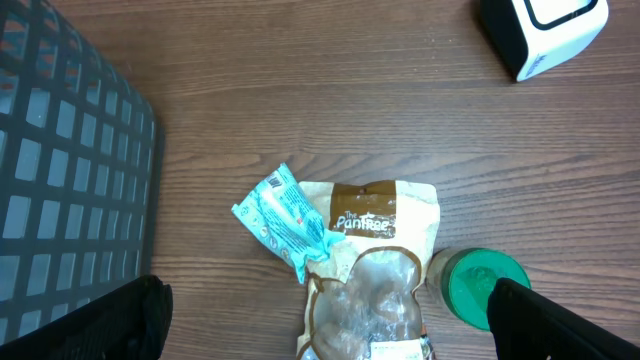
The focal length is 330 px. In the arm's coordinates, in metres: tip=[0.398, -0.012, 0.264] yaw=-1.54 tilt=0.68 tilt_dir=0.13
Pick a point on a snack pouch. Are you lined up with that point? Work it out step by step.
Snack pouch: at (363, 316)
Spot straight below the gripper: (337, 265)
Offset right in the image ≈ 0.025 m
Offset up in the image ≈ -0.048 m
Image right, in the arm's axes = (cos(yaw), sin(yaw)) = (cos(-1.54), sin(-1.54)) = (0.031, -1.000)
Image up, in the arm's axes = (-sin(yaw), cos(yaw)) = (1.000, 0.031)
Move = offset right * image right + offset up * image up = 0.025 * (0.031, -1.000) + (-0.048) * (1.000, 0.031) = (-0.047, -0.026) m
Goal = tip + move = (0.398, -0.012) + (-0.047, -0.026) = (0.351, -0.038) m
Length of the move = sqrt((-0.047)^2 + (-0.026)^2) = 0.054 m
Lined up (within 0.02 m)? 0.054 >= 0.02, so no
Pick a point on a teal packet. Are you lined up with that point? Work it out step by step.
Teal packet: at (276, 213)
Spot straight below the gripper: (337, 265)
Offset right in the image ≈ -0.063 m
Offset up in the image ≈ 0.051 m
Image right, in the arm's axes = (cos(yaw), sin(yaw)) = (cos(-1.54), sin(-1.54)) = (0.031, -1.000)
Image up, in the arm's axes = (-sin(yaw), cos(yaw)) = (1.000, 0.031)
Move = offset right * image right + offset up * image up = -0.063 * (0.031, -1.000) + 0.051 * (1.000, 0.031) = (0.049, 0.065) m
Goal = tip + move = (0.398, -0.012) + (0.049, 0.065) = (0.447, 0.053) m
Length of the move = sqrt(0.049^2 + 0.065^2) = 0.081 m
Lined up (within 0.02 m)? 0.081 >= 0.02, so no
